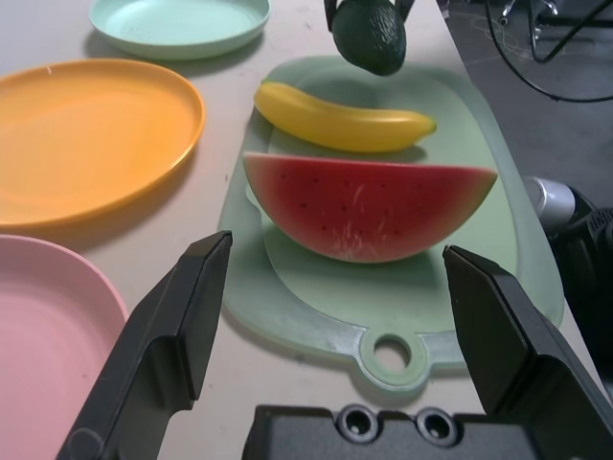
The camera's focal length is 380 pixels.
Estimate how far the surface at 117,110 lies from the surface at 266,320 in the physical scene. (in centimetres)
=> Just about 24.2 centimetres.
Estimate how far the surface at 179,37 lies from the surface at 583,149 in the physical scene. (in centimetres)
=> Just about 200.2 centimetres.
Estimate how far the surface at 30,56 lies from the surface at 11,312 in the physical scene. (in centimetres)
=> Just about 32.4 centimetres.
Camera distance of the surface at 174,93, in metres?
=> Its depth is about 0.329 metres.
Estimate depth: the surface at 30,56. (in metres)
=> Close to 0.387 metres.
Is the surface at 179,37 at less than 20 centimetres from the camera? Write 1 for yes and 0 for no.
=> 0
